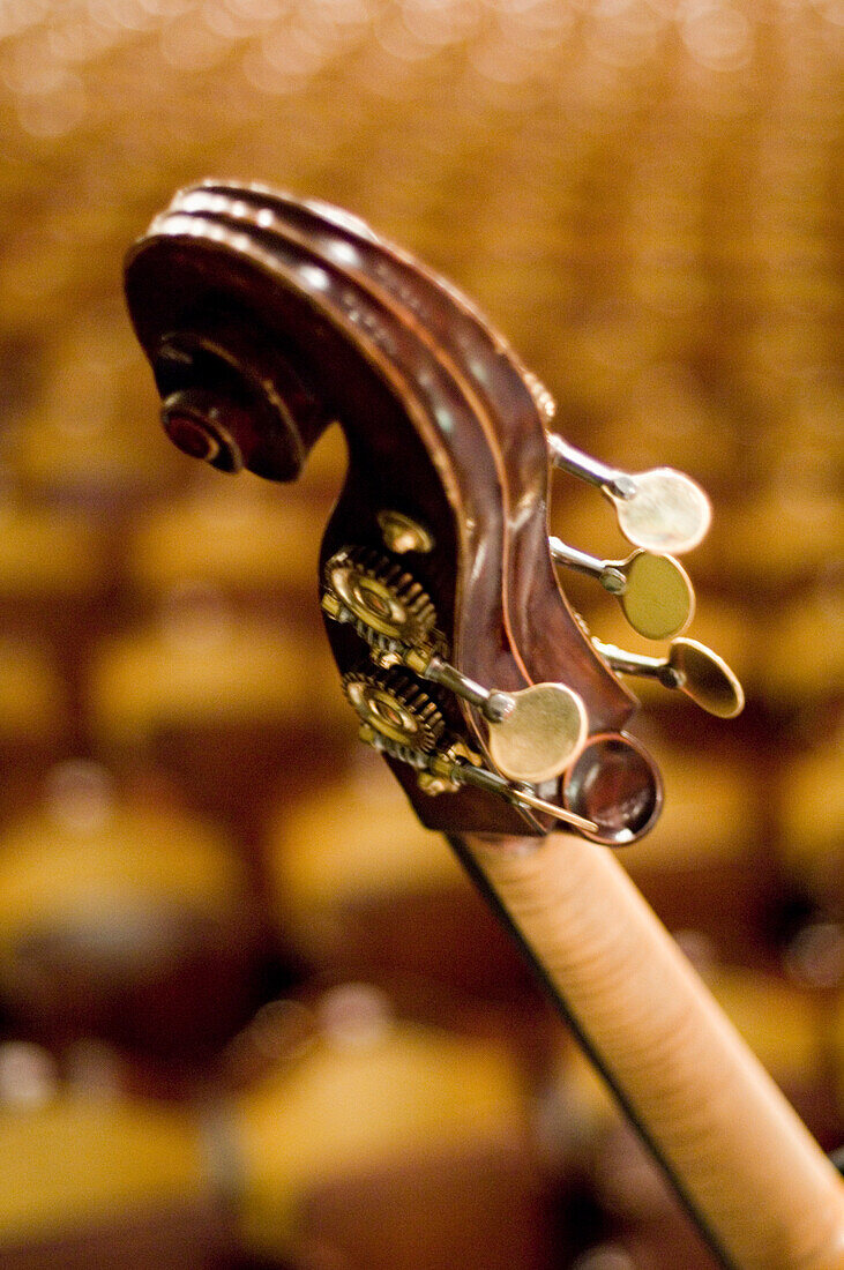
Q: So how far away from us is the tuning peg shaft at (516, 721) in this picture? Give it in centimetres. Round it. Answer in a sentence.
A: Along the camera's viewing axis, the tuning peg shaft at (516, 721) is 57 cm out.
Q: Which is closer to the camera if you compare the scroll volute and the gold tuning paddle at (685, 673)? Answer in a sentence.
A: Comparing how far the scroll volute and the gold tuning paddle at (685, 673) are from the camera, the nearer is the scroll volute.
Q: distance camera the brass hardware at (643, 500)
Give it in centimetres. Round it. Answer in a sentence.
A: Seen from the camera, the brass hardware at (643, 500) lies at a depth of 63 cm.
Q: Which is closer to the camera if you compare the worm gear at (379, 600) and point (703, 1030)? Answer in a sentence.
A: Looking at the worm gear at (379, 600) and point (703, 1030), what sits nearer the lens is the worm gear at (379, 600).
Q: In three-dimensional space, how far apart are the worm gear at (379, 600) and the gold tuning paddle at (685, 673)? Give it in centimetres. Round it. Answer in a sentence.
A: Taking depth into account, the worm gear at (379, 600) and the gold tuning paddle at (685, 673) are 14 cm apart.
Q: distance camera point (632, 506)
Give it in centimetres. Round it. Tell me briefly.
A: The camera is separated from point (632, 506) by 63 cm.
